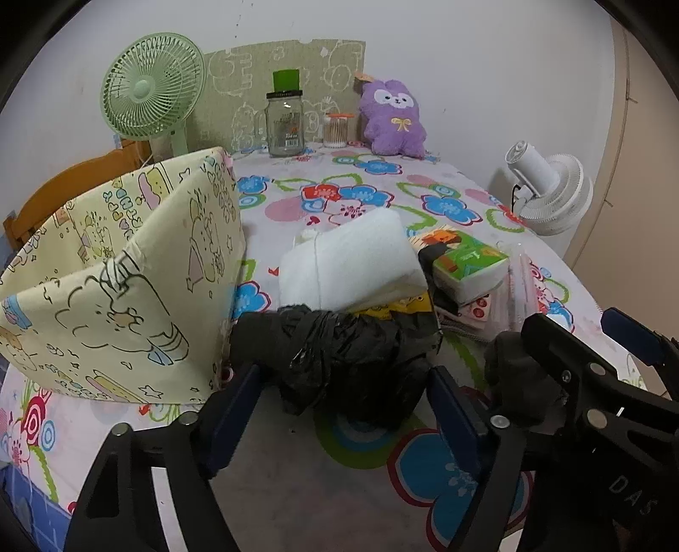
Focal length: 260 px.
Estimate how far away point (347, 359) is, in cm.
10.5
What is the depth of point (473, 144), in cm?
60.0
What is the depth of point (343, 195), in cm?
31.2
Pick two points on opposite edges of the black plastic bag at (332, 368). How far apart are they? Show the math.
True size ≈ 4.5 cm
Edge pixels: (330, 408), (336, 312)
Apparent size = √((336 - 330)² + (408 - 312)²) = 96 px
